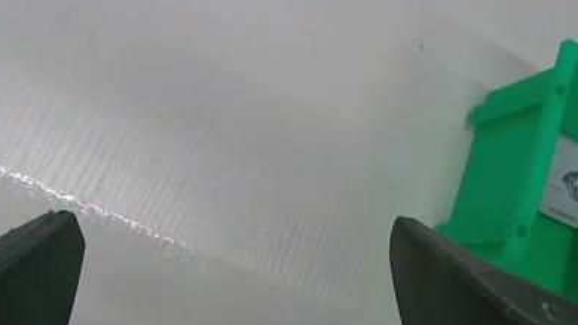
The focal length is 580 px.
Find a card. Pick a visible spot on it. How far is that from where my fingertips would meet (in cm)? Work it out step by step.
Where the fingertips would meet: at (233, 223), depth ≈ 15.0 cm
Card: at (566, 184), depth ≈ 41.5 cm
Ahead = object depth − fingertip depth = 41.5 − 15.0 = 26.5 cm
Right of the fingertips ≈ 23.1 cm
Down from the fingertips ≈ 0.1 cm
Distance = √(ahead² + right² + down²) = √(26.5² + 23.1² + 0.1²) = 35.2 cm
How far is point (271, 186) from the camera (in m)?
0.354
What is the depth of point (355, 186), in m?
0.370
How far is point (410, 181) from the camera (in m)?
0.383
